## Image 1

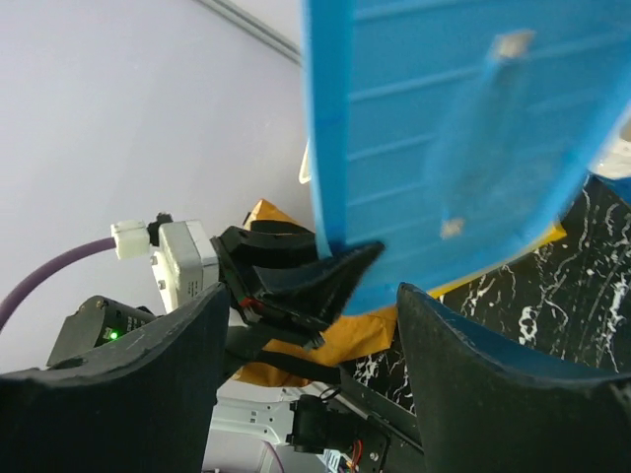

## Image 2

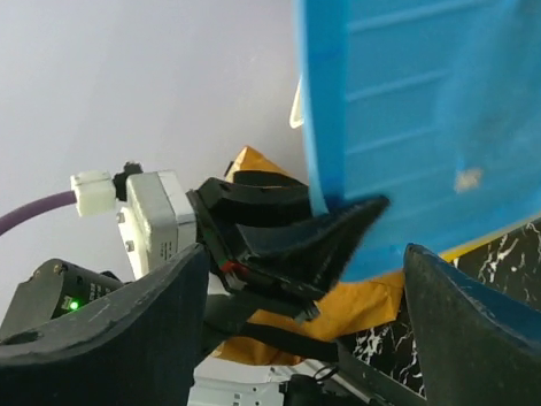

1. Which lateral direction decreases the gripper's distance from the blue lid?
Right.
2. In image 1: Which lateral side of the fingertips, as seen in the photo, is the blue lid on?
Right.
